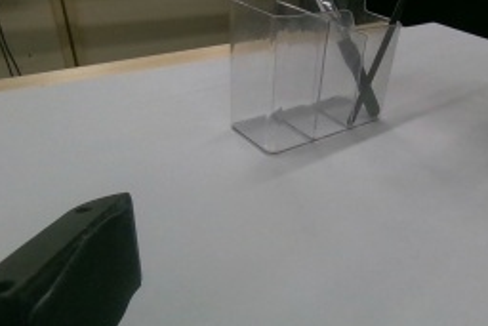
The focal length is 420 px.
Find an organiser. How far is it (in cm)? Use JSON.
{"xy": [311, 71], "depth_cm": 28.8}
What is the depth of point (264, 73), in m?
0.281
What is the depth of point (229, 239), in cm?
23.3
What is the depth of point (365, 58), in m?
0.316
